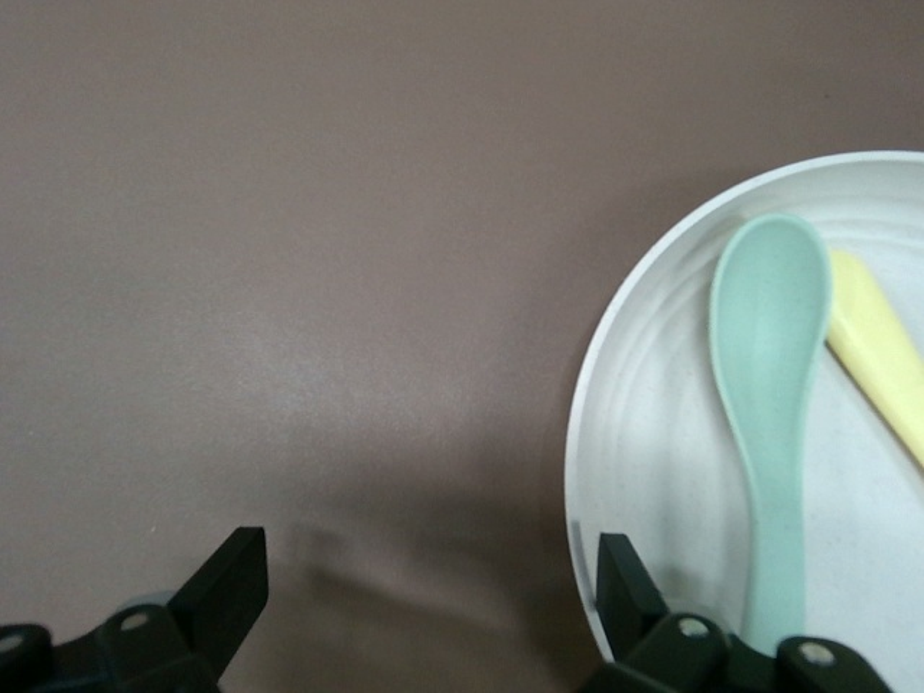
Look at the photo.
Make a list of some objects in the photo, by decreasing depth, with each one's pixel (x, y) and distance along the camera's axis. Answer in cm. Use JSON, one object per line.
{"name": "white plate", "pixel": [651, 456], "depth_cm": 18.1}
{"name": "yellow plastic utensil", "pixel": [868, 338], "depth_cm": 18.0}
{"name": "mint green spoon", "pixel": [771, 299], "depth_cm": 18.0}

